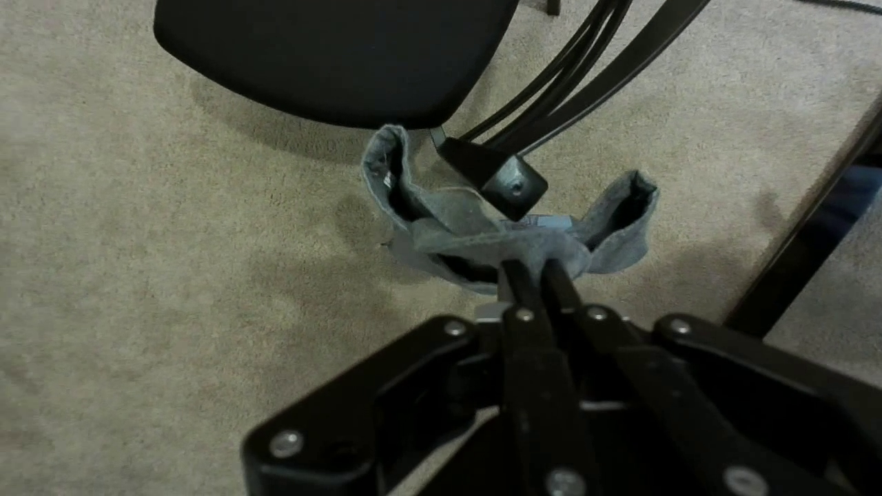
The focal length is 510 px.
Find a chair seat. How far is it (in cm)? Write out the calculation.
Location: (353, 63)
Endpoints: (185, 64), (487, 64)
Apparent span = 487 − 185 = 302 px
Real span ≈ 40.1 cm
Depth = focal length × real span ÷ apparent span = 510 × 40.1 ÷ 302 = 67.7 cm
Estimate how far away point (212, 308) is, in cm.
120.0
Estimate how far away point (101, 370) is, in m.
1.241
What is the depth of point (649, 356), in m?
0.102
